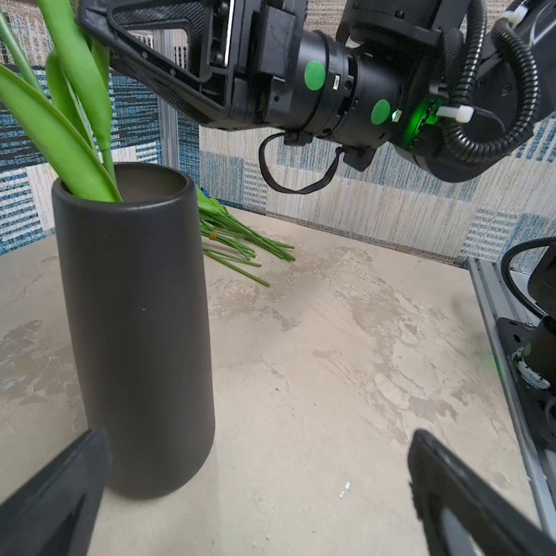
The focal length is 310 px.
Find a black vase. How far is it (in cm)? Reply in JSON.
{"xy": [132, 271], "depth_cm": 14.9}
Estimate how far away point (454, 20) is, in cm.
20.0
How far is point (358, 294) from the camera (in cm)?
48.6
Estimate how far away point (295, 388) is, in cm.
33.0
